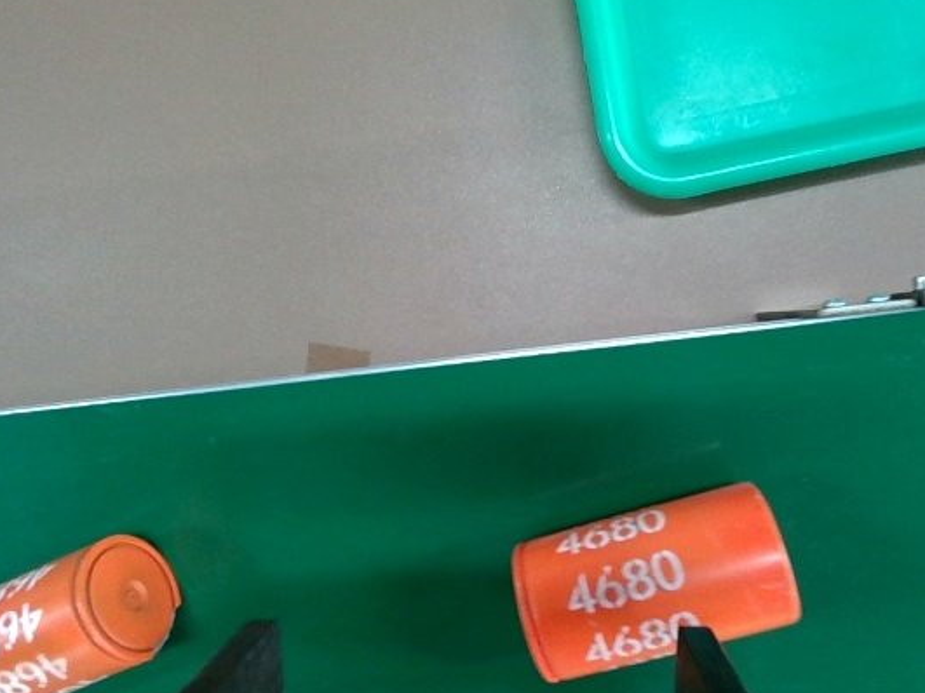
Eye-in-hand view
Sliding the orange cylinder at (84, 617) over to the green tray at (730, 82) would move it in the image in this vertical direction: up.
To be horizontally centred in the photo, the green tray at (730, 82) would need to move left.
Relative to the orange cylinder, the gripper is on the right.
